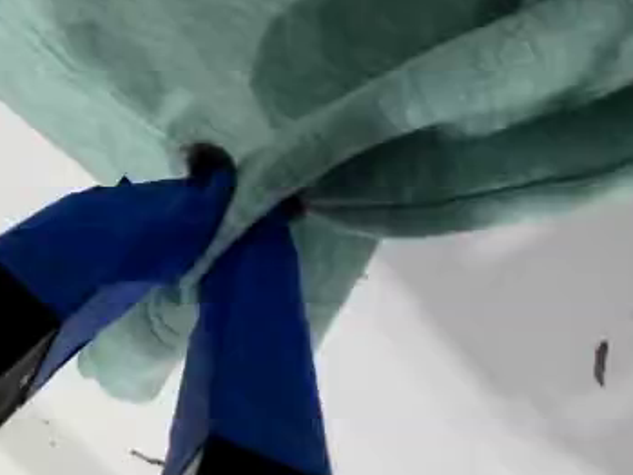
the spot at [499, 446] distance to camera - 0.189m
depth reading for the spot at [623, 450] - 0.179m
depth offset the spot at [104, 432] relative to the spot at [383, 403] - 0.040m
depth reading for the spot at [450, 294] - 0.170m
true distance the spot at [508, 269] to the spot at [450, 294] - 0.013m
